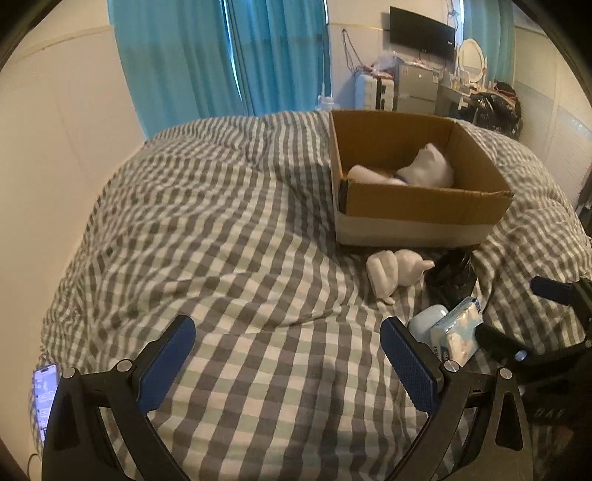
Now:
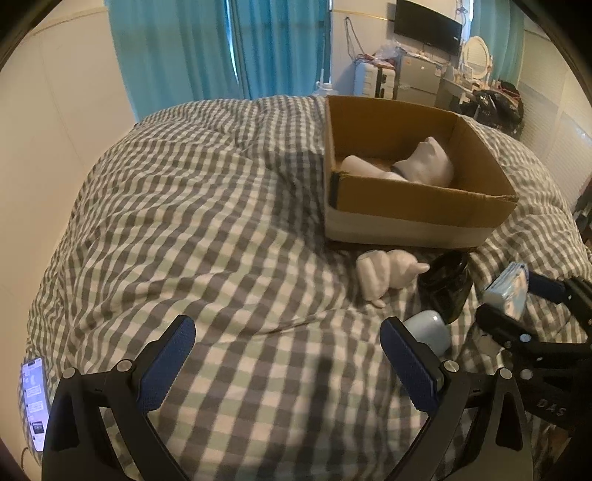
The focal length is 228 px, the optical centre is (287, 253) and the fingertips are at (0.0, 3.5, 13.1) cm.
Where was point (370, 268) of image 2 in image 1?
[379, 267]
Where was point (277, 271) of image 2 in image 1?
[295, 271]
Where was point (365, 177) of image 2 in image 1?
[370, 183]
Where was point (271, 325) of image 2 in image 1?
[292, 318]
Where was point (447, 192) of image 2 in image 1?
[446, 193]
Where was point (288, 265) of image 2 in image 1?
[304, 266]
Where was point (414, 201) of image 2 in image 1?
[417, 203]
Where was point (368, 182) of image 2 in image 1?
[373, 188]
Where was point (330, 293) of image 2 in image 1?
[344, 291]
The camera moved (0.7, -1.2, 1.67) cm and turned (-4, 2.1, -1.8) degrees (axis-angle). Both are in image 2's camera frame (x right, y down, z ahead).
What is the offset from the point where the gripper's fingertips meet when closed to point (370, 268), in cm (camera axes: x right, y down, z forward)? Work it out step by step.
In image 1: (379, 267)
Lens distortion: small
With the camera's turn undone = (379, 267) rotated by (4, -2.1, 1.8) degrees = (369, 254)
Disparity in y = 254 - 268 = -14 px
Pixels from centre = 254 - 253 = 1 px
Depth = (focal length * move down - pixels from centre * move ahead) / disparity = (228 * (-1.2) - 1 * 1.67) / (-14) = (-273.6 - 1.67) / (-14) = -275.27 / (-14) = 19.7 cm
Right of the camera: about 7.5 cm
Down from the camera: about 1.4 cm
Offset = (right, down, depth) - fingertips = (7.5, 1.4, 19.7) - (0.0, 3.5, 13.1) = (7.5, -2.1, 6.6) cm
Would closing now pinch that exact spot? no
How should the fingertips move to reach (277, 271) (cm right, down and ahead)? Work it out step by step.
In image 1: (295, 271)
Lens distortion: small
With the camera's turn undone = (295, 271) rotated by (4, -2.1, 1.8) degrees = (286, 255)
Disparity in y = 255 - 271 = -16 px
Pixels from centre = 255 - 253 = 2 px
Depth = (focal length * move down - pixels from centre * move ahead) / disparity = (228 * (-1.2) - 2 * 1.67) / (-16) = (-273.6 - 3.34) / (-16) = -276.94 / (-16) = 17.3 cm
Right of the camera = (x - centre x) * depth / focal length = (277 - 287) * 17.3 / 228 = -0.8 cm
Down from the camera = (y - centre y) * depth / focal length = (271 - 253) * 17.3 / 228 = 1.4 cm
Offset = (right, down, depth) - fingertips = (-0.8, 1.4, 17.3) - (0.0, 3.5, 13.1) = (-0.8, -2.1, 4.2) cm
Would closing now pinch that exact spot? no
